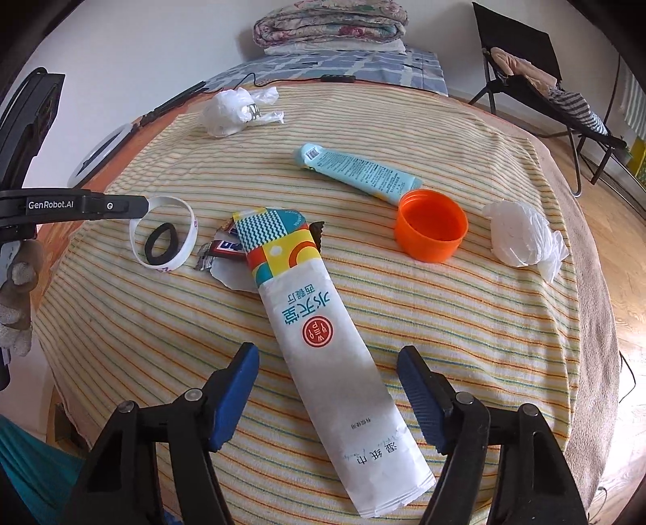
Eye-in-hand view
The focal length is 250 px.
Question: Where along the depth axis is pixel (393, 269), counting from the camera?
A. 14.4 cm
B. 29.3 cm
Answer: A.

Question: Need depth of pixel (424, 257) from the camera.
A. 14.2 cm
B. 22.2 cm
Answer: A.

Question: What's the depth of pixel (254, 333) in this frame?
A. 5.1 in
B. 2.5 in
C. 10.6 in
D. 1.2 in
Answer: A.

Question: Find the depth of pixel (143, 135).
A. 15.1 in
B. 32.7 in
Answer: A.

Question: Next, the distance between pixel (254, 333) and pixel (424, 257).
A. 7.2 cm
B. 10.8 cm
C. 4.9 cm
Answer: B.

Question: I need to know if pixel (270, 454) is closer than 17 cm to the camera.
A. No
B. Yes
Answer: B.

